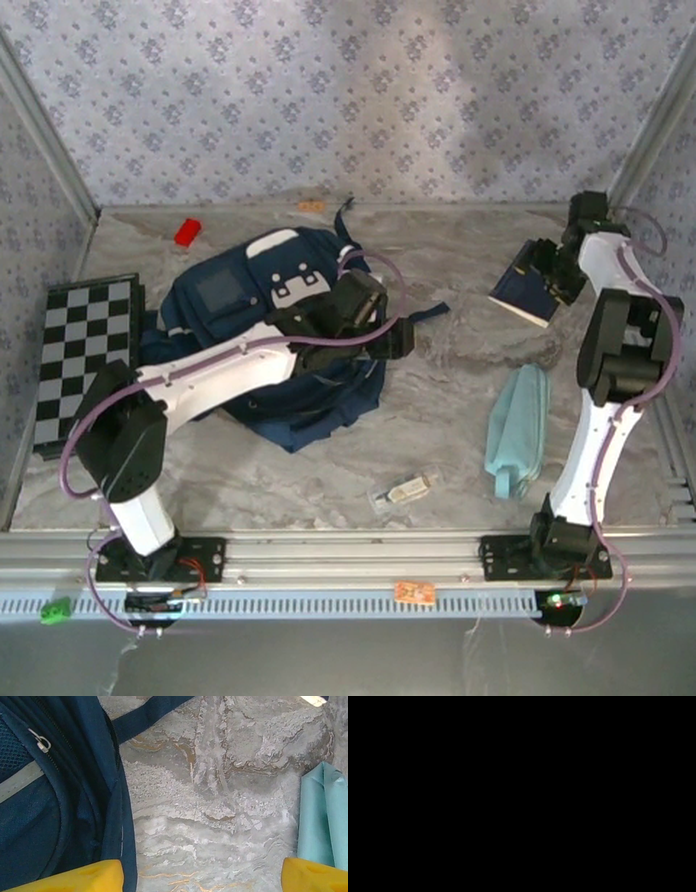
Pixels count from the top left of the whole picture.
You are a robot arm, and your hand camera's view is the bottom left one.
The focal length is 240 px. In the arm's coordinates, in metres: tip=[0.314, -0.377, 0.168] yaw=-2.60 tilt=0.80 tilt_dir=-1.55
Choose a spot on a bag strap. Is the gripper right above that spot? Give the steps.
Bag strap: at (159, 704)
Going straight down, the gripper lands at: (129, 851)
Offset right in the image ~ 0.020 m
Offset up in the image ~ 0.151 m
Image right, in the arm's axes = (cos(yaw), sin(yaw)) = (cos(-2.60), sin(-2.60)) = (-0.857, -0.516)
Image up, in the arm's axes = (-sin(yaw), cos(yaw)) = (0.516, -0.857)
Move = offset right * image right + offset up * image up = 0.020 * (-0.857, -0.516) + 0.151 * (0.516, -0.857) = (0.061, -0.140) m
New position = tip + move = (0.314, -0.377) + (0.061, -0.140) = (0.375, -0.517) m
Distance to move = sqrt(0.061**2 + (-0.140)**2) = 0.153 m
Lined up (within 0.02 m)? 0.153 >= 0.02, so no
